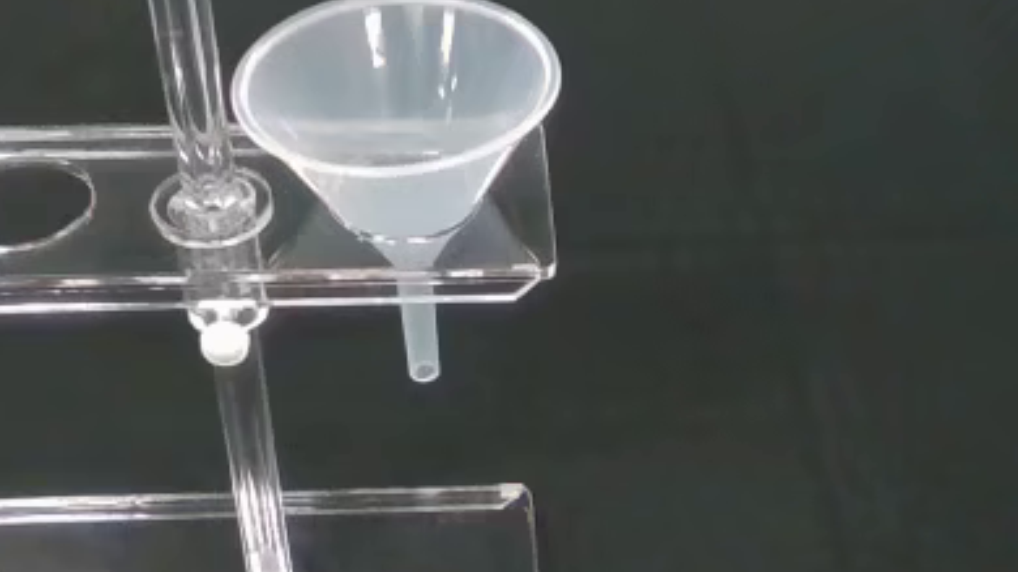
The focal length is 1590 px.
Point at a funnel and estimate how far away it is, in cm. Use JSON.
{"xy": [398, 100], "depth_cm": 47.2}
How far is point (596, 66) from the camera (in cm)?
85.1
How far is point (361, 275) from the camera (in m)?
0.438
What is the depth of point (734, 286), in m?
0.720
